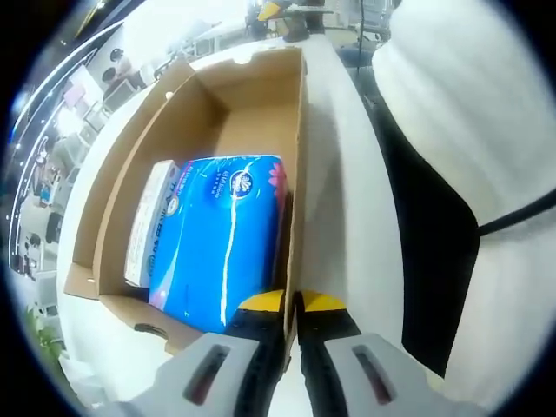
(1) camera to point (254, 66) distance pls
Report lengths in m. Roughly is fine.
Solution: I'd estimate 0.17 meters.
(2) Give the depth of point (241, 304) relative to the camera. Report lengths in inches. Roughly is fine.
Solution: Approximately 3 inches.
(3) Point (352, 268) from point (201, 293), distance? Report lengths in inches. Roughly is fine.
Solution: About 5 inches apart.
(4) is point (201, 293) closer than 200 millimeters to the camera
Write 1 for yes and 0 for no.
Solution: 1
